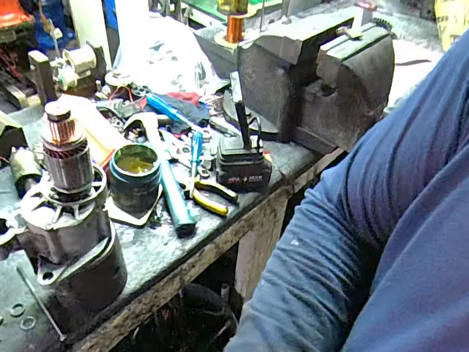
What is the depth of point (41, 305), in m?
0.570
